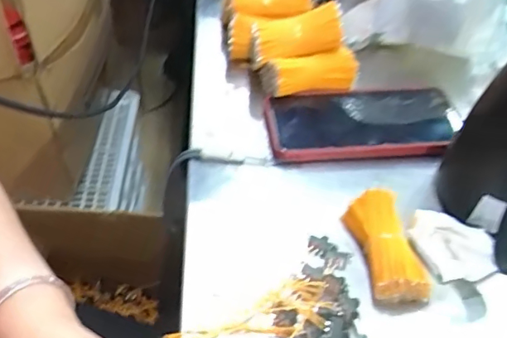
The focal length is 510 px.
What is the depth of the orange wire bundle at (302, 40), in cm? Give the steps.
Edges: (251, 46), (341, 24)
Physical span ~ 8.6 cm
Span in pixels = sqrt((341 - 251)**2 + (46 - 24)**2) = 93 px
Depth = focal length * physical span / span in pixels = 510 * 8.6 / 93 = 47.2 cm
